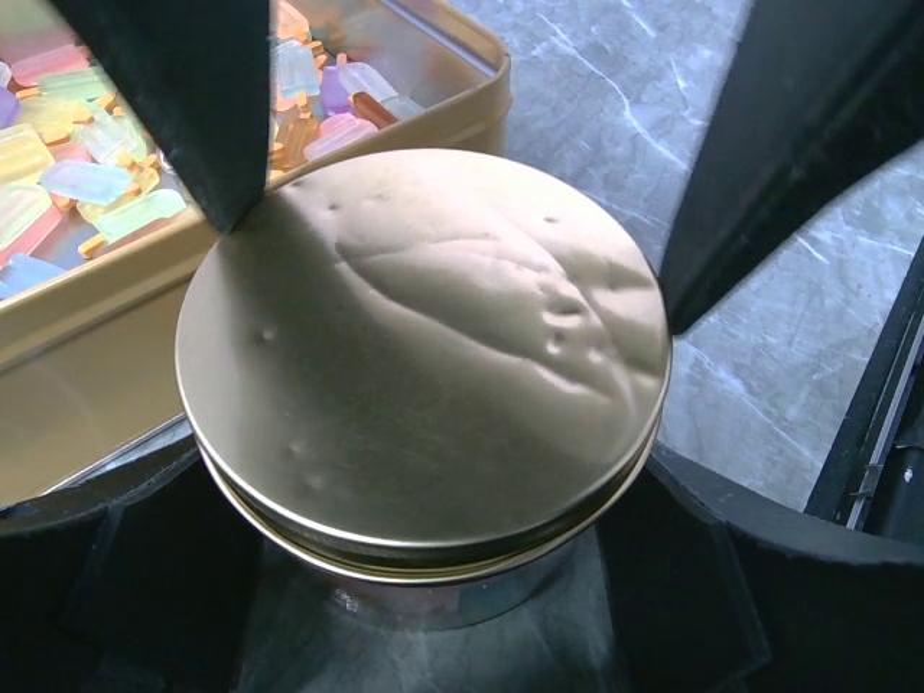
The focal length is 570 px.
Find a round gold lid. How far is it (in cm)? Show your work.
Pixel: (425, 342)
Endpoints: (176, 358), (669, 358)
Size in pixels = 669 − 176 = 493 px
True size ≈ 7.6 cm
Depth = focal length × true size ÷ size in pixels = 570 × 7.6 ÷ 493 = 8.8 cm
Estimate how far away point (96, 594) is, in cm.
7.0
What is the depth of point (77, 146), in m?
0.199
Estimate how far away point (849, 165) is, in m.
0.061
